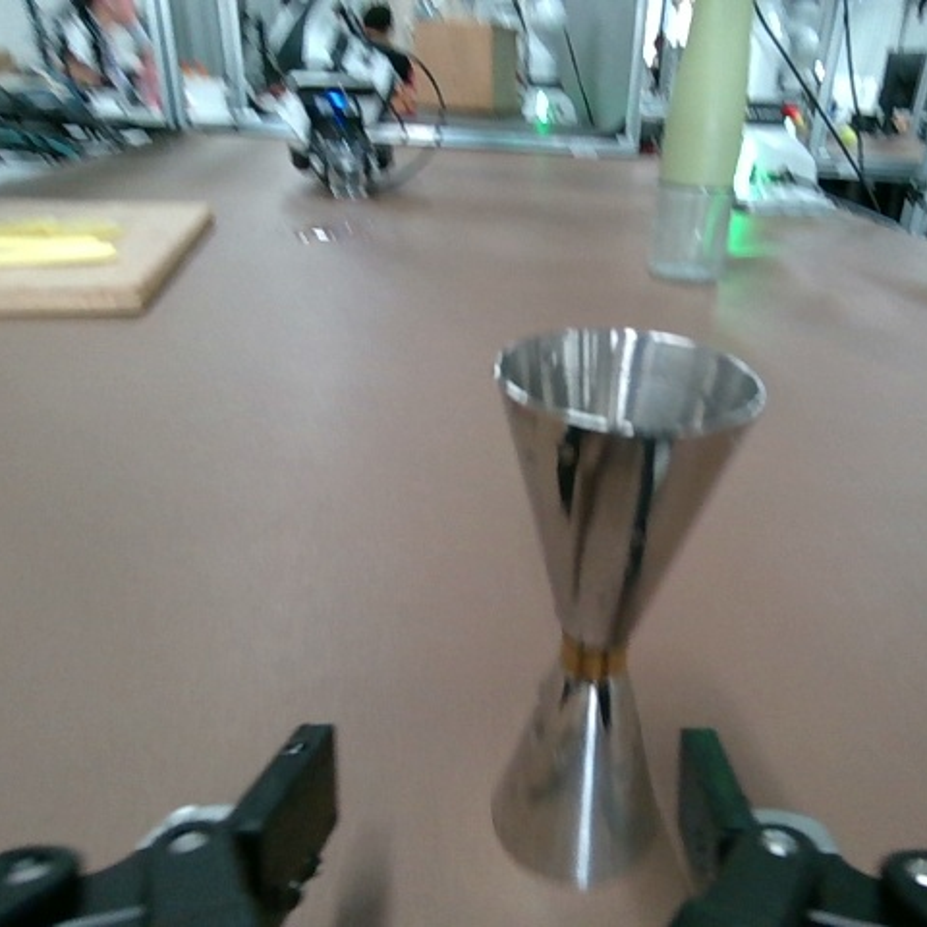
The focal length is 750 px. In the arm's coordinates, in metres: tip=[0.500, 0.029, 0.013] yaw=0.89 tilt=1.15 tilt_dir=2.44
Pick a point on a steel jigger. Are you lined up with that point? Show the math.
Steel jigger: at (615, 578)
Where the gripper would land if it went straight down: (508, 754)
Gap right in the picture ≈ 0.020 m
Gap up in the picture ≈ -0.001 m
Picture right, in the arm's axes = (cos(yaw), sin(yaw)) = (cos(0.89), sin(0.89)) = (0.629, 0.777)
Picture up, in the arm's axes = (-sin(yaw), cos(yaw)) = (-0.777, 0.629)
Move = gap right × picture right + gap up × picture up = 0.020 × (0.629, 0.777) + (-0.001) × (-0.777, 0.629) = (0.013, 0.015) m
New position = tip + move = (0.500, 0.029) + (0.013, 0.015) = (0.513, 0.044) m
Length of the move = √(0.013² + 0.015²) = 0.01985 m
Lined up (within 0.02 m)? 0.01985 < 0.02, so yes
